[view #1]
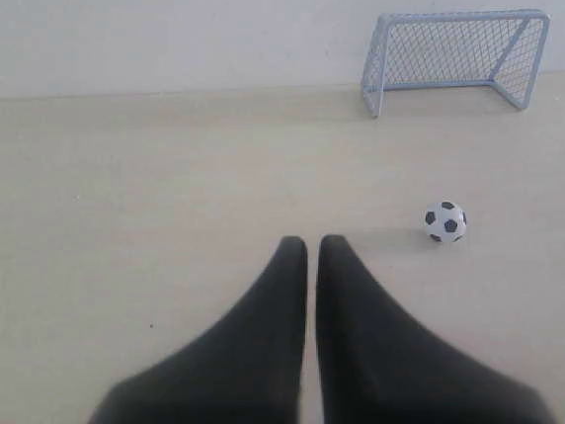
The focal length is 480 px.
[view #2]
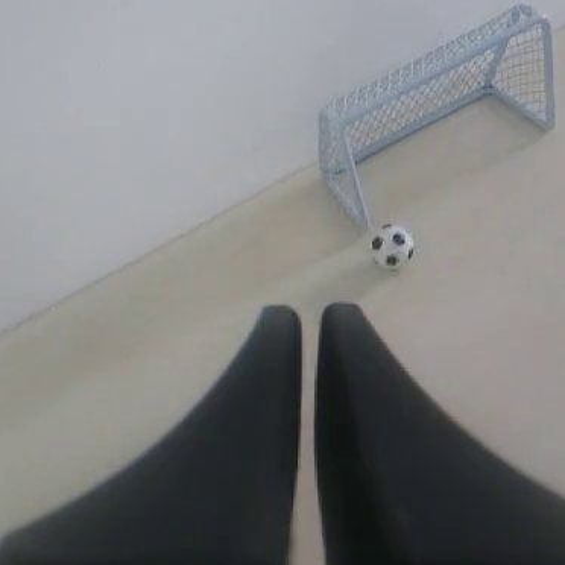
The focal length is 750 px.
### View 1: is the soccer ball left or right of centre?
right

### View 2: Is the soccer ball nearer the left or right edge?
right

